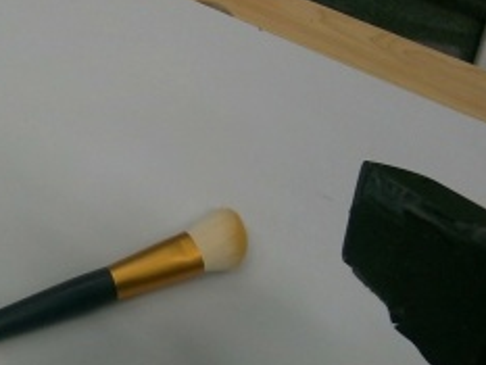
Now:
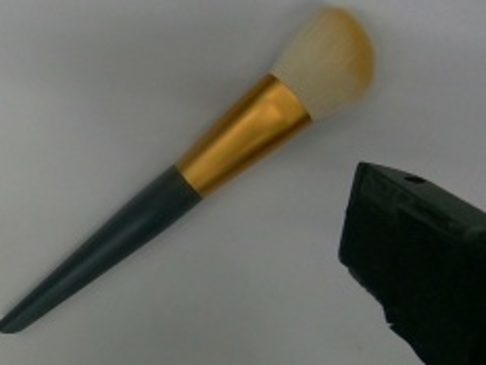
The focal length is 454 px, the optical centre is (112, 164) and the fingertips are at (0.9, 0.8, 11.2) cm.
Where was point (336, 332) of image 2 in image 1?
out of view
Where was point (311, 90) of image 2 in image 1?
[206, 246]
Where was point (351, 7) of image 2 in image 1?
[235, 209]
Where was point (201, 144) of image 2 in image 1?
[128, 259]
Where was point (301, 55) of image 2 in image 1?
[204, 225]
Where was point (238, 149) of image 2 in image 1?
[153, 267]
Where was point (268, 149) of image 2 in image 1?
[172, 276]
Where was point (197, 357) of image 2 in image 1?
out of view
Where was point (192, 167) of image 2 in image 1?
[119, 270]
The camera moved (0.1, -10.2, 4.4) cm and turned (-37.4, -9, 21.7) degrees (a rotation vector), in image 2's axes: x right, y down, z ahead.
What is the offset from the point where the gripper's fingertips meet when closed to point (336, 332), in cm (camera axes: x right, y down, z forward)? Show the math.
In image 1: out of view, so can't triangulate
Depth by eye ≈ 16.5 cm
Right of the camera = (x − centre x) × depth / focal length = (336 − 112) × 16.5 / 454 = 8.1 cm
Down from the camera = (y − centre y) × depth / focal length = (332 − 164) × 16.5 / 454 = 6.1 cm
From the fingertips = (right, down, depth) − fingertips = (8.1, 6.1, 16.5) − (0.9, 0.8, 11.2) = (7.2, 5.3, 5.3) cm
Between the fingers? no
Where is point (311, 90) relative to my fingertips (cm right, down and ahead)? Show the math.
In image 1: (206, 246)
Lens distortion: small
Corrected for the turn = (206, 246) rotated by (37.4, 9, -21.7) degrees = (268, -134)
Shift in y = -134 − 90 = -224 px
Pixels from centre = -134 − 164 = -298 px
Depth = (focal length × move down − pixels from centre × move ahead) / shift = (454 × (-10.2) − (-298) × 4.4) / (-224) = (-4630.8 − (-1311.2)) / (-224) = -3319.6 / (-224) = 14.8 cm
Right of the camera = (x − centre x) × depth / focal length = (311 − 112) × 14.8 / 454 = 6.5 cm
Down from the camera = (y − centre y) × depth / focal length = (90 − 164) × 14.8 / 454 = -2.4 cm
From the fingertips = (right, down, depth) − fingertips = (6.5, -2.4, 14.8) − (0.9, 0.8, 11.2) = (5.6, -3.2, 3.6) cm
Between the fingers? no
